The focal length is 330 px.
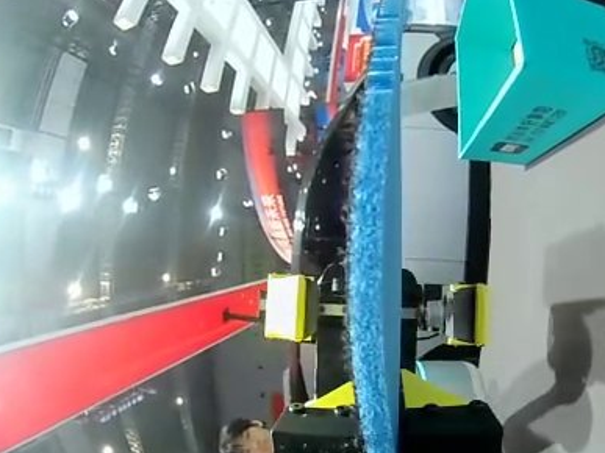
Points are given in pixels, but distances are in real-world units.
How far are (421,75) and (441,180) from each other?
3.149ft

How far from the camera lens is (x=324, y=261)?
2.621 metres

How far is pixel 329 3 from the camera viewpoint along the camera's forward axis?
6048 millimetres

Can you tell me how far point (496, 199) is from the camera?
75.1 cm

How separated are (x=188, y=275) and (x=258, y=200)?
70.57 inches

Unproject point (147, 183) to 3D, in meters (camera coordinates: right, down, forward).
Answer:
(-2.492, -0.699, 4.846)

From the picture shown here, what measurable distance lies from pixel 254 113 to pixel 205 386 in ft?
16.764

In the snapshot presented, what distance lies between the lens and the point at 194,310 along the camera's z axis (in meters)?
5.281

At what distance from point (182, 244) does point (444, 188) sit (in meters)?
4.347

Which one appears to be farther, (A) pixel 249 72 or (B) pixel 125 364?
(A) pixel 249 72

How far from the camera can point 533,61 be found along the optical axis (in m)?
0.224

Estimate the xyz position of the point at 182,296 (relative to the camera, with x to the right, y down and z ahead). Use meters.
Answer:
(-2.089, 1.106, 5.304)

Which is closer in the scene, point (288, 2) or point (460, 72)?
point (460, 72)

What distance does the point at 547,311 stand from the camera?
0.405m

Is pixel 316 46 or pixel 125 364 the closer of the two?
pixel 125 364

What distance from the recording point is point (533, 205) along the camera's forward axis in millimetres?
494

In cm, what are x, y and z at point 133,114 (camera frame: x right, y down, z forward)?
(-273.7, -173.5, 452.7)

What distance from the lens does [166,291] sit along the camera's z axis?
5098 millimetres

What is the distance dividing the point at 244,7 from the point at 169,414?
7716 millimetres

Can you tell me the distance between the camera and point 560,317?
0.361m

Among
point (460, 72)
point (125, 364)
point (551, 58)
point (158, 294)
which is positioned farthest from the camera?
point (158, 294)

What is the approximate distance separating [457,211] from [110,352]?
4820 millimetres

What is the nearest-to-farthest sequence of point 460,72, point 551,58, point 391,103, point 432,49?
point 391,103, point 551,58, point 460,72, point 432,49
